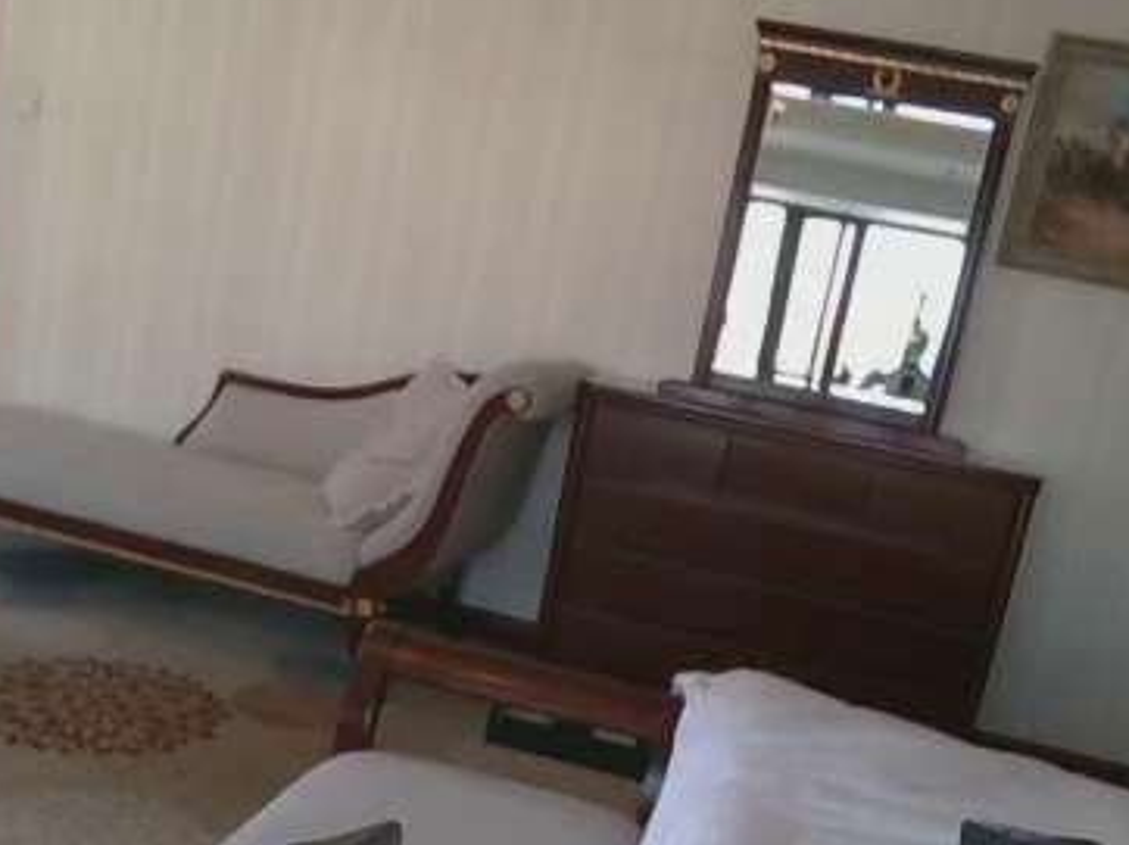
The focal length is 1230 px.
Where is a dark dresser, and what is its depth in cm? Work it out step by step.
Location: (821, 550)
Edges: (562, 516), (1007, 596)
Apparent size = sqrt((1007 - 562)**2 + (596 - 516)**2) = 452 px
Physical size ~ 113.4 cm
Distance from the camera = focal length * physical size / apparent size = 1230 * 113.4 / 452 = 308.6 cm
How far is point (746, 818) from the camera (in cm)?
126.2
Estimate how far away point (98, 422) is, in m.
3.789
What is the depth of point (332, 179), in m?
3.636
